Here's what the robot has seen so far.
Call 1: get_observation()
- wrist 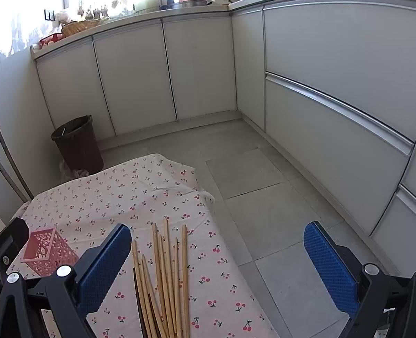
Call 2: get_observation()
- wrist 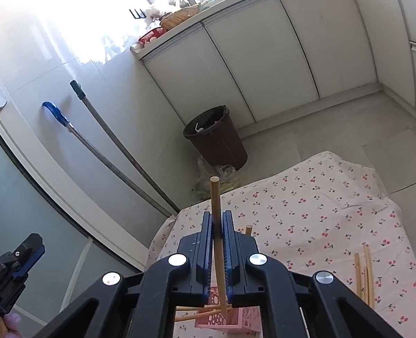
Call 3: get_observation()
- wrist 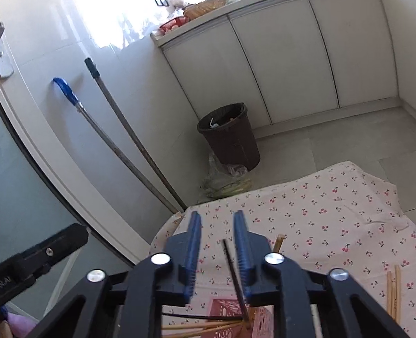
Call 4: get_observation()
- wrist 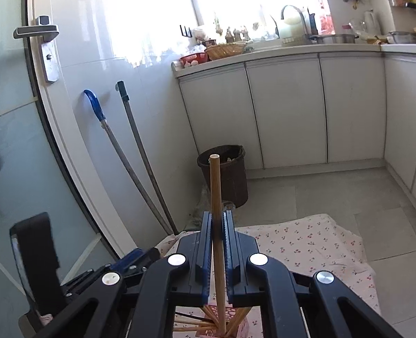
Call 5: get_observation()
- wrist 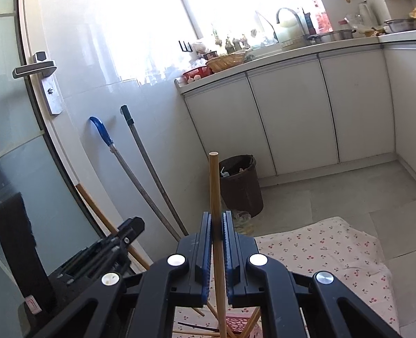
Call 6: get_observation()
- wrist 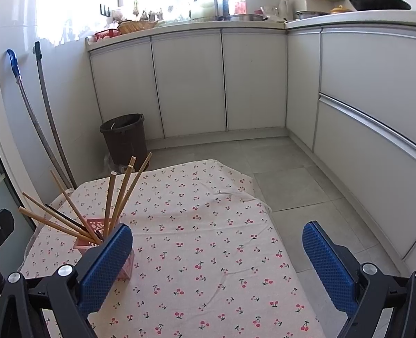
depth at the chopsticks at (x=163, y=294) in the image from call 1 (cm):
29.6
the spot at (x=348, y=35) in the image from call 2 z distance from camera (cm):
74.1
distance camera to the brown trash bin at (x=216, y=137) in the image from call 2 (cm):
98.1
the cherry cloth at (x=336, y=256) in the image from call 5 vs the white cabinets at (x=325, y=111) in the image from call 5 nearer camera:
cherry cloth
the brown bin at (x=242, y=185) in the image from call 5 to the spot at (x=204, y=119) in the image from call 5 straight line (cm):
46.5
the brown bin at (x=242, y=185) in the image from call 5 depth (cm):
105.6
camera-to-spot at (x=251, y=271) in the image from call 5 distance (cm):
7.5
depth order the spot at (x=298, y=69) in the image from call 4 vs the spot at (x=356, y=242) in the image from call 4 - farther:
spot at (x=298, y=69) in the image from call 4
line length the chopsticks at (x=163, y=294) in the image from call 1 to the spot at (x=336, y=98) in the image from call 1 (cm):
64.7
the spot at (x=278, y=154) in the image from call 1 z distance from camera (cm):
105.2
